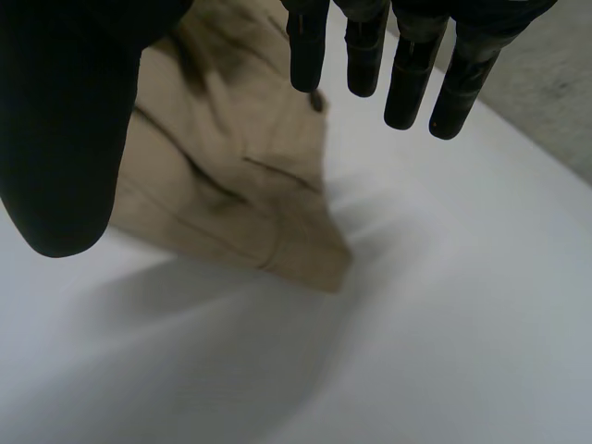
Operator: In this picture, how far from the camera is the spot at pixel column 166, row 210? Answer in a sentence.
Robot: The camera is 174mm from the spot at pixel column 166, row 210.
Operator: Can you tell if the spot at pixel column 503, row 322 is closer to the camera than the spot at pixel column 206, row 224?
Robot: Nope
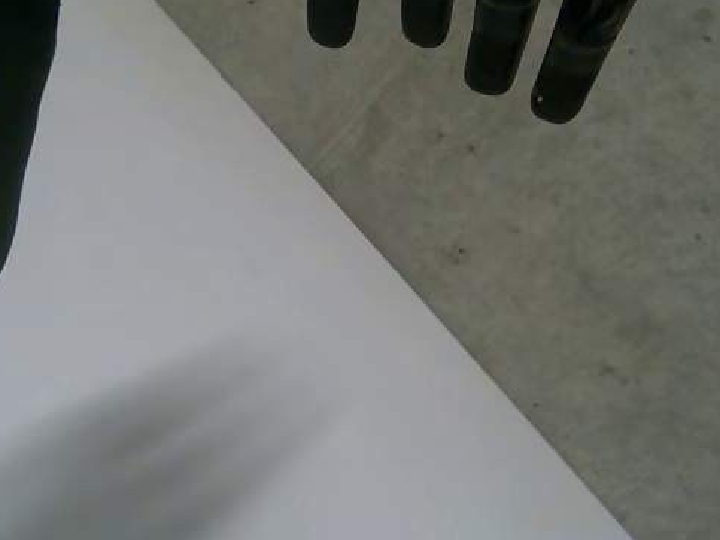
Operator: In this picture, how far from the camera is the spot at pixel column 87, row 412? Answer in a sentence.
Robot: The camera is 308mm from the spot at pixel column 87, row 412.
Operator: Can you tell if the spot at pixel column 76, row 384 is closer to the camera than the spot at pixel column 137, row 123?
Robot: Yep
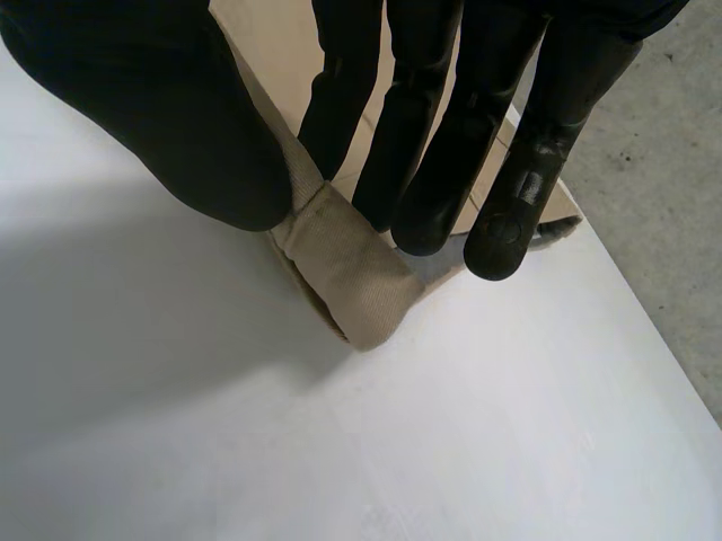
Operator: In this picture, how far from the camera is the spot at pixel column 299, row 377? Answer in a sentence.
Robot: The camera is 163mm from the spot at pixel column 299, row 377.
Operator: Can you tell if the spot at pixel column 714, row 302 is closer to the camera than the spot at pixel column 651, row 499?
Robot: Nope
